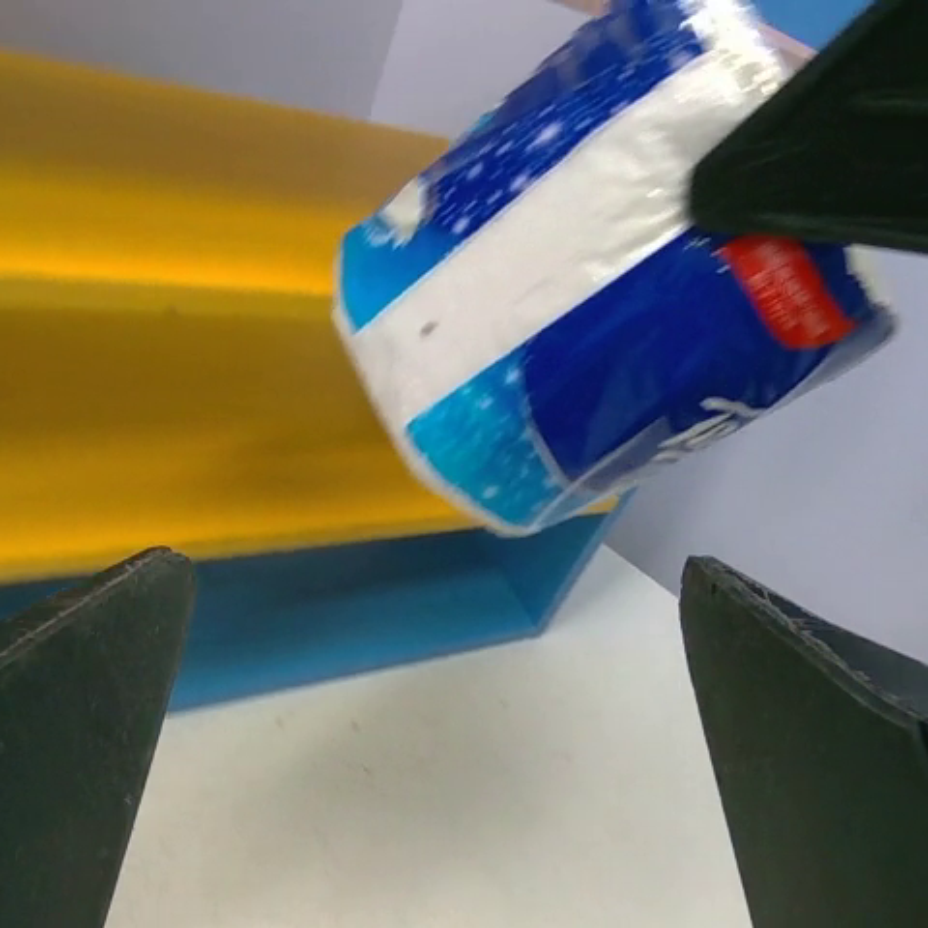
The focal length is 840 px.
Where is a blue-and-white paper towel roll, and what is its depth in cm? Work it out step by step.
Position in the image: (580, 337)
Opposite edges: (506, 100), (690, 450)
Size in the image = √((690 − 506)² + (450 − 100)²) = 395 px
True size ≈ 9.4 cm
Depth = focal length × true size ÷ size in the image = 840 × 9.4 ÷ 395 = 20.0 cm
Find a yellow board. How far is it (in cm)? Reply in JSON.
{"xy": [0, 377], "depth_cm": 41.5}
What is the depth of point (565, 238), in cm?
18.0
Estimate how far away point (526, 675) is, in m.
0.589
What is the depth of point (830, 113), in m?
0.145
